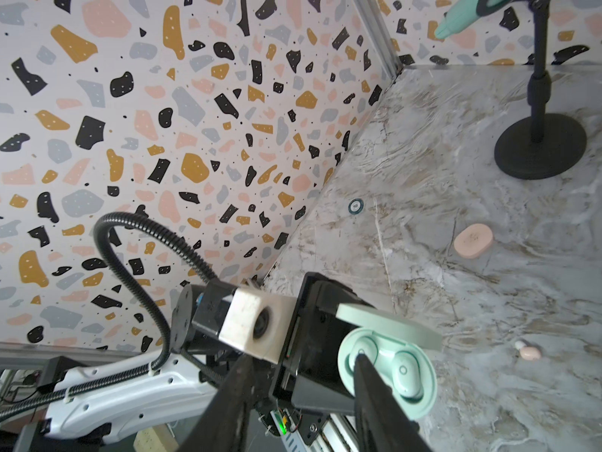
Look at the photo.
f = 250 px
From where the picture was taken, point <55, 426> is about 0.275 metres away.
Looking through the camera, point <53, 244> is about 0.495 metres away.
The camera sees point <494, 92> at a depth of 0.513 metres.
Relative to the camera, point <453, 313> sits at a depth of 0.418 metres.
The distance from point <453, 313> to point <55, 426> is 0.541 metres.
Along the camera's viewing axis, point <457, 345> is 0.399 metres out.
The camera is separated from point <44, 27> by 0.387 metres.
